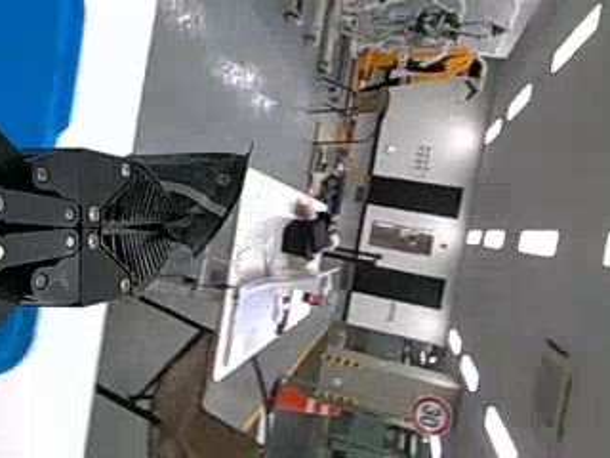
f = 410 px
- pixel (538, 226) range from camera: 4.81 m
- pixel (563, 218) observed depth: 4.12 m
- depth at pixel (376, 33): 4.15 m
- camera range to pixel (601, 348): 3.03 m
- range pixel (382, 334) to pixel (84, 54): 9.48 m
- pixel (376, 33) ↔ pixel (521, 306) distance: 3.54 m
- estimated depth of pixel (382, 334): 9.36 m
